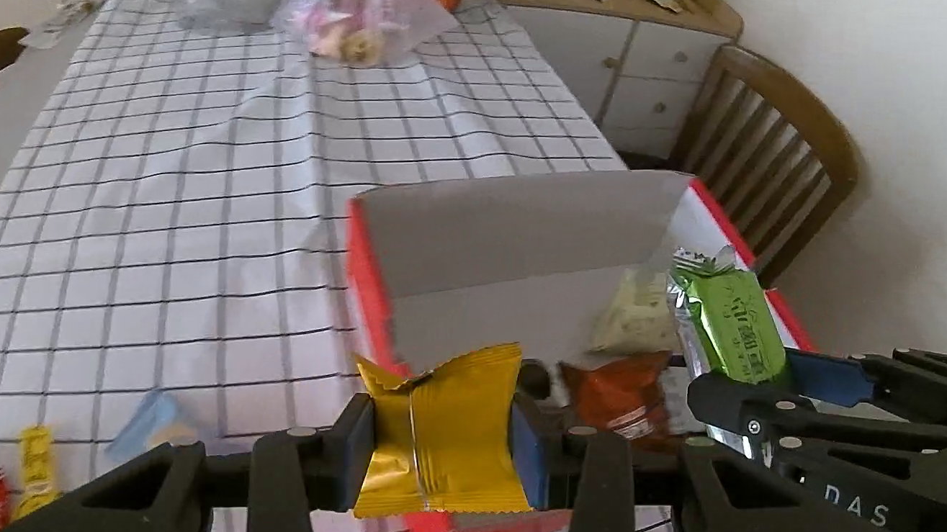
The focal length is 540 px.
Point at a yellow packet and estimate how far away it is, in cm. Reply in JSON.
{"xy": [441, 456], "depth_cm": 14.4}
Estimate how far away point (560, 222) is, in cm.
40.1
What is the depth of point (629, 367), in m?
0.35
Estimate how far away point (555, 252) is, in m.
0.43
